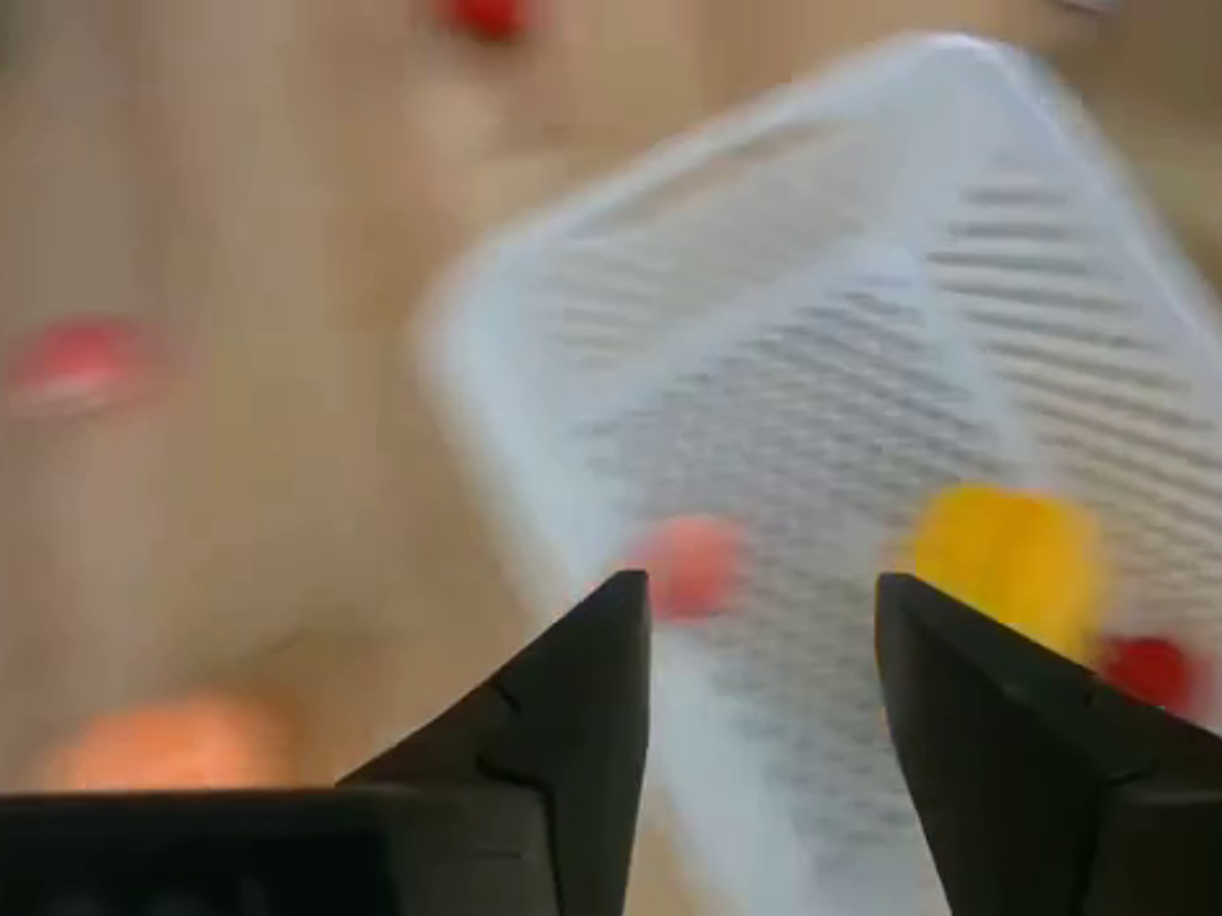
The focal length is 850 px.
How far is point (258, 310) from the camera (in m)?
0.268
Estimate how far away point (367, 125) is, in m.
0.281
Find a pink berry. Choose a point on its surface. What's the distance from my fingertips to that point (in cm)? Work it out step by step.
Where the fingertips would meet: pixel (789, 607), depth ≈ 10.9 cm
Pink berry: pixel (696, 561), depth ≈ 24.5 cm
Ahead = object depth − fingertip depth = 24.5 − 10.9 = 13.6 cm
Right of the fingertips ≈ -1.3 cm
Down from the fingertips ≈ 1.0 cm
Straight-line distance = √(ahead² + right² + down²) = √(13.6² + (-1.3)² + 1.0²) = 13.7 cm
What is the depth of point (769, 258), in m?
0.266
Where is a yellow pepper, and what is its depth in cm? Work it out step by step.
Pixel: (1007, 559)
Edge pixels: (927, 509), (1101, 596)
Size in pixels = √((1101 − 927)² + (596 − 509)²) = 195 px
Actual size ≈ 5.4 cm
Depth = focal length × actual size ÷ size in pixels = 850 × 5.4 ÷ 195 = 23.5 cm
